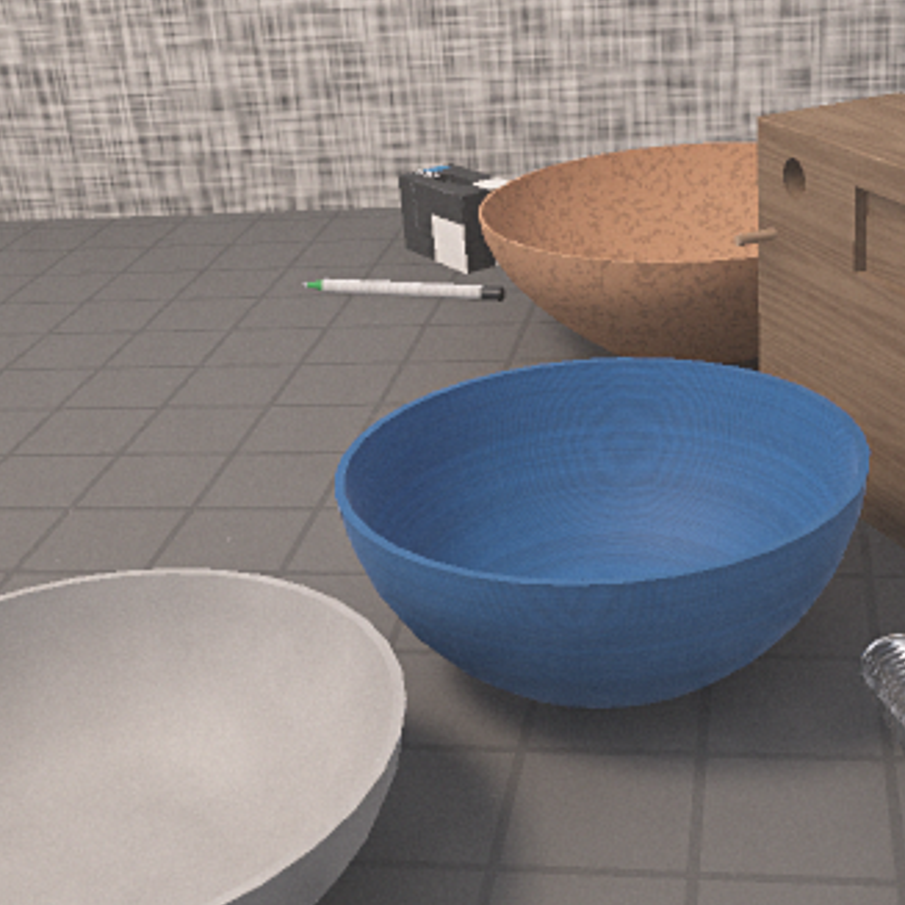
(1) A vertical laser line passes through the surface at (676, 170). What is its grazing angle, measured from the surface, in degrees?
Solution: 19
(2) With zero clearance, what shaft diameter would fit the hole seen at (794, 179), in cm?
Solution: 1.5
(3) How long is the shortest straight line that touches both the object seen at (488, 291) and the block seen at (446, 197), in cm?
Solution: 3.6
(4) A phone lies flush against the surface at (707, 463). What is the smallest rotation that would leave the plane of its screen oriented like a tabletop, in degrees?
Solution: 61
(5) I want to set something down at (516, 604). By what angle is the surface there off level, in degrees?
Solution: 81
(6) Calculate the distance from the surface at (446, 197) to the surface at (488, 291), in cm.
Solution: 7.5
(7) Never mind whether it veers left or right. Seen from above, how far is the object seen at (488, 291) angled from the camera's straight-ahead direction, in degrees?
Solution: 65
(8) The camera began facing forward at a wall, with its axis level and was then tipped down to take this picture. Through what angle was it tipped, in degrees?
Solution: 24
